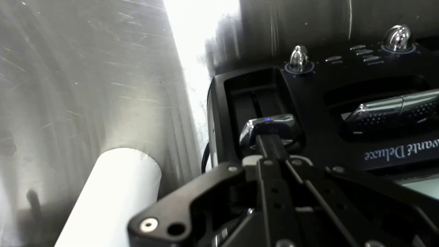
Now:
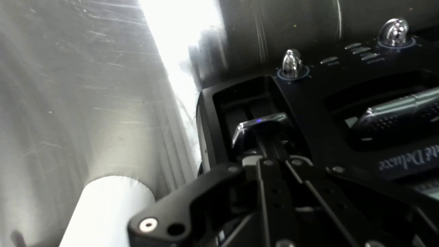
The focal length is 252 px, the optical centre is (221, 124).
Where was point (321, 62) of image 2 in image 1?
[326, 60]
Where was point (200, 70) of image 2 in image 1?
[215, 57]
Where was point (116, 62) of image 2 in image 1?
[140, 43]
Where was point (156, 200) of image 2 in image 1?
[163, 174]
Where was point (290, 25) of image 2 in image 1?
[301, 23]
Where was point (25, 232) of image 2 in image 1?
[39, 192]
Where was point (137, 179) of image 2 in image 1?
[147, 153]
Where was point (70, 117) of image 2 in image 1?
[93, 89]
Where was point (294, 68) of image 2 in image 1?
[300, 63]
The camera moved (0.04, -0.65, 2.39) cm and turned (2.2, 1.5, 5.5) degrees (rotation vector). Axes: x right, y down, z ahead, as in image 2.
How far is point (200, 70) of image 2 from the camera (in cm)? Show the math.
Same point in image 1: (215, 57)
Lens distortion: small
Without the rotation = (215, 57) rotated by (-2.2, -1.5, -5.5) degrees = (203, 68)
Parallax in x = 203 - 200 = 3 px, too small to triangulate
Estimated depth: about 25.1 cm
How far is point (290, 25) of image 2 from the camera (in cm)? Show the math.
Same point in image 1: (301, 23)
Lens distortion: small
Without the rotation = (301, 23) rotated by (-2.2, -1.5, -5.5) degrees = (283, 28)
Parallax in x = 283 - 290 = -7 px, too small to triangulate
Estimated depth: about 23.9 cm
